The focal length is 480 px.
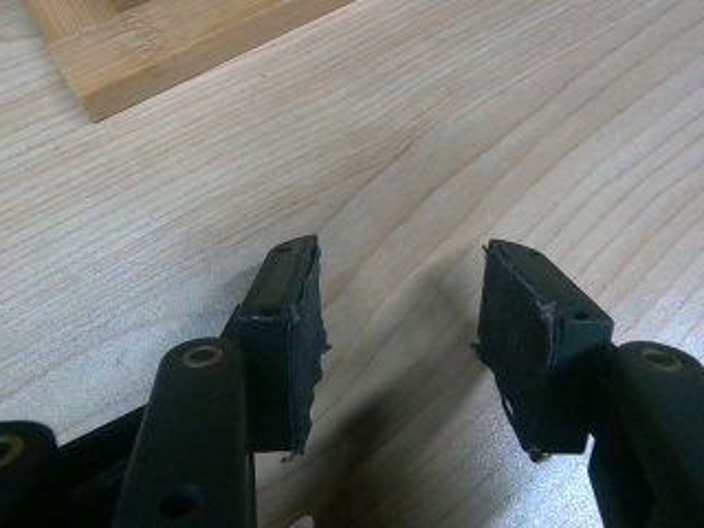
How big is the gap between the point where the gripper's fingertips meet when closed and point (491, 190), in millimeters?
39

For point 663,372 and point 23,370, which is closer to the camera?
point 663,372

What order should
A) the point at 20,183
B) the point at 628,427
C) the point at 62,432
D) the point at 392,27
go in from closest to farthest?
1. the point at 628,427
2. the point at 62,432
3. the point at 20,183
4. the point at 392,27

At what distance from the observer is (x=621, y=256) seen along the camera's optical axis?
0.389 ft

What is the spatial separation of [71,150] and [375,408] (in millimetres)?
102

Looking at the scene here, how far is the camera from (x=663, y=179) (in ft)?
0.417

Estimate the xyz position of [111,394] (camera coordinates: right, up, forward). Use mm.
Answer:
(-53, -29, 105)

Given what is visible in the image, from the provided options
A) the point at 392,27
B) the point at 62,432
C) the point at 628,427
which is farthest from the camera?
the point at 392,27

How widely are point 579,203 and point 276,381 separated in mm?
94

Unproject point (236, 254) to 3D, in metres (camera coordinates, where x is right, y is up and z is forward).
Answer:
(-0.028, 0.002, 0.117)

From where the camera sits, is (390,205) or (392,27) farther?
(392,27)

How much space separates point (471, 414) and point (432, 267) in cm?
3.5

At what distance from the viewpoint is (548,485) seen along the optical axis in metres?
0.099

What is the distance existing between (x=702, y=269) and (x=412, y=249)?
73mm

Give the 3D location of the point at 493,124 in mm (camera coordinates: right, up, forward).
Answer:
(40, 39, 132)

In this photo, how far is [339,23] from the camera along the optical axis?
14.4 centimetres

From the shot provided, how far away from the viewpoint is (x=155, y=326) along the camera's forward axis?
0.110 metres

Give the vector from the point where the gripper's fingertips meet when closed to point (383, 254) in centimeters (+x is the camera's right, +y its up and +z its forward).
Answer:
(-0.3, 1.0, 0.4)

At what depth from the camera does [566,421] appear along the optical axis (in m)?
0.073

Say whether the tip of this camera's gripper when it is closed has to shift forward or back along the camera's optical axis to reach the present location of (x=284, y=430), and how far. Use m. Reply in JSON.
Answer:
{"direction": "back", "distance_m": 0.039}

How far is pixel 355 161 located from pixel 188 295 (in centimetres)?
5.4

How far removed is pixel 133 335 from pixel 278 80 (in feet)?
0.259

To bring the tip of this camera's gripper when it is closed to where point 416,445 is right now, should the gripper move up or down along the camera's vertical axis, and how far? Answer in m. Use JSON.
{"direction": "down", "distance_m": 0.031}

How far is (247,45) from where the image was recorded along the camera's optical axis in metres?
0.136

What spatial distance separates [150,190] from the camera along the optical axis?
12.3cm

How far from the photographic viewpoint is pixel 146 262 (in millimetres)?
116

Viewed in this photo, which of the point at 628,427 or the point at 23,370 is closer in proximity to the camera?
the point at 628,427
